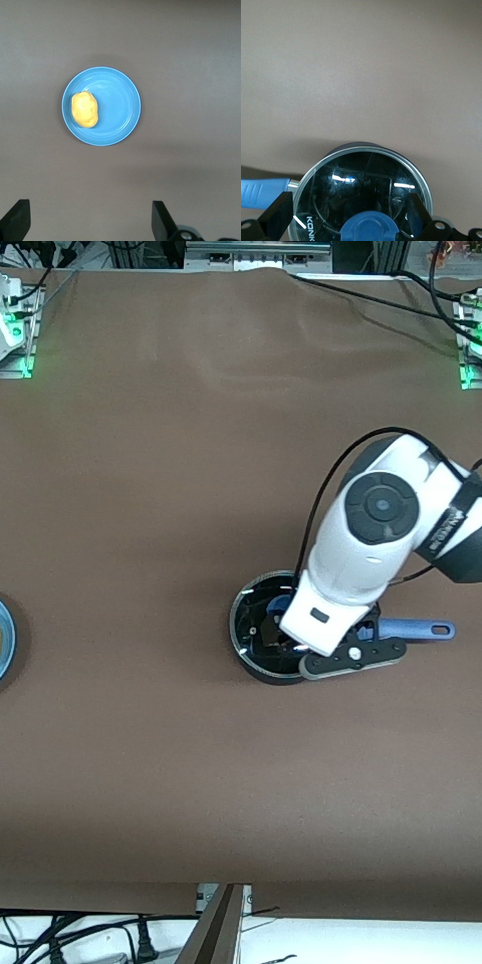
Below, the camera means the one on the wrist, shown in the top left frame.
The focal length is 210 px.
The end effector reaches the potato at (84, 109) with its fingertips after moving 0.038 m left, 0.069 m up and 0.338 m forward.
